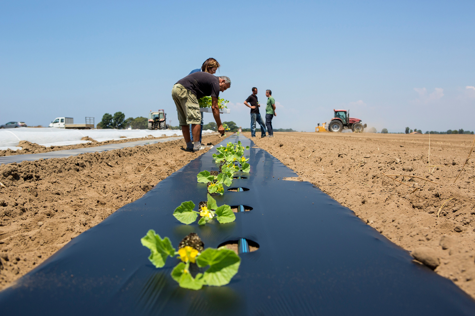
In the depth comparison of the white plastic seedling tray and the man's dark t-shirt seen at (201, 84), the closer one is the man's dark t-shirt.
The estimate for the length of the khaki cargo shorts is 2.0 feet.
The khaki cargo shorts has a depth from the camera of 13.6 feet.
